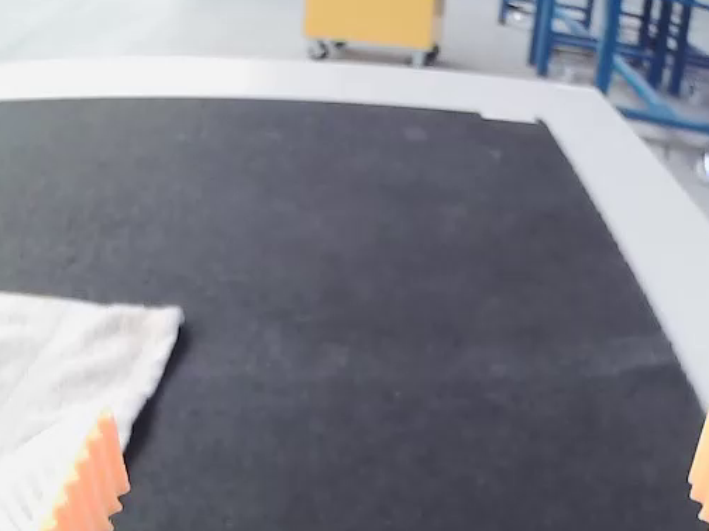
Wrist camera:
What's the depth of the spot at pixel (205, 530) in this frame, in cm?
approx. 32.7 cm
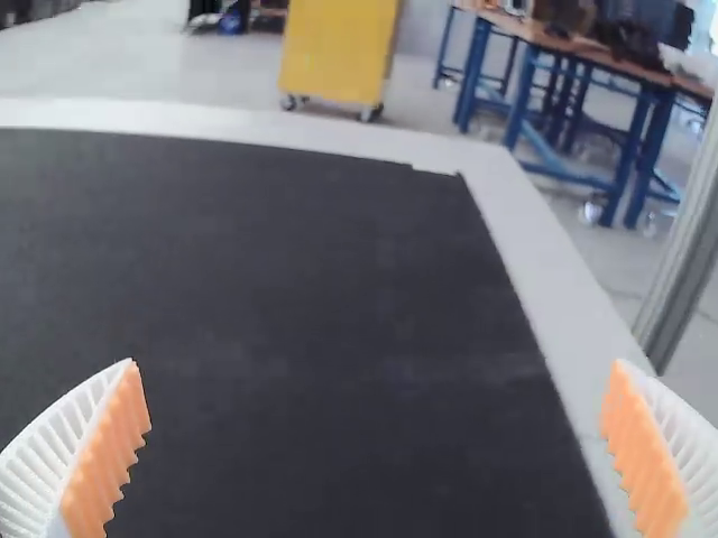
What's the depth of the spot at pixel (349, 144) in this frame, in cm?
approx. 96.9 cm
